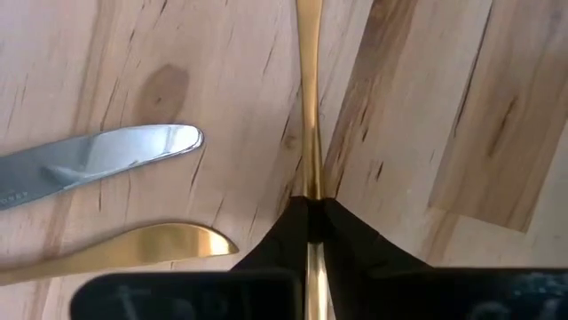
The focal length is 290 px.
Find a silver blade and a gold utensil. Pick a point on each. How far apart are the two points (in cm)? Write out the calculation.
Silver blade: pixel (54, 167), depth ~ 8.7 cm
Gold utensil: pixel (151, 244), depth ~ 9.2 cm
Gap across the image ~ 3.7 cm
Depth gap = 9.2 - 8.7 = 0.5 cm
Straight-line distance = sqrt(gap across the image**2 + depth gap**2) = sqrt(3.7**2 + 0.5**2) = 3.7 cm
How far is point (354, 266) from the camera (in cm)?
6.3
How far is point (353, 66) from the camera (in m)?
0.087
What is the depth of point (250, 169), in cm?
9.1
